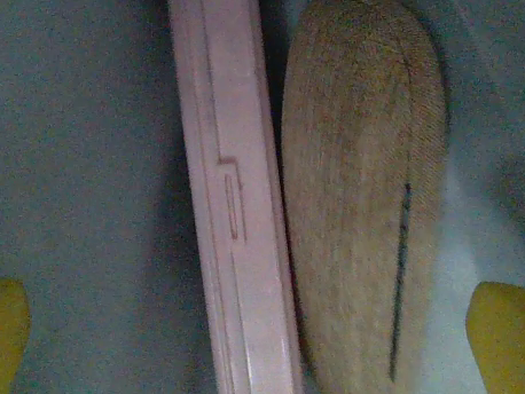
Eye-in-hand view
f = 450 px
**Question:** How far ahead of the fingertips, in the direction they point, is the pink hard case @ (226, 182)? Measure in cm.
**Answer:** approximately 5.5 centimeters

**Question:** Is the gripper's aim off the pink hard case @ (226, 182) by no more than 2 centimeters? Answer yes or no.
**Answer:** yes

